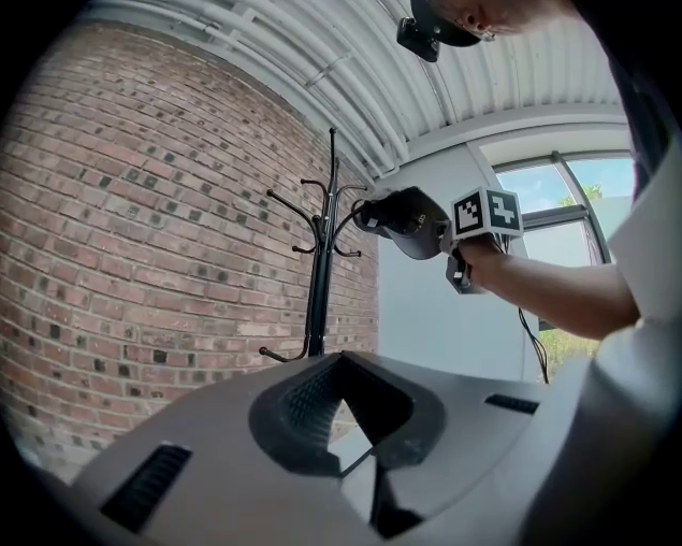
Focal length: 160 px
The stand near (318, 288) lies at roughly 44.1 cm from the camera.
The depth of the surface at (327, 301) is 44.2 cm.
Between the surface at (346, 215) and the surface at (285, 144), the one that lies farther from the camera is the surface at (346, 215).
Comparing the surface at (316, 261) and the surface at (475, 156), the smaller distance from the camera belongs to the surface at (316, 261).
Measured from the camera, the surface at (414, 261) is 131.7 cm away.
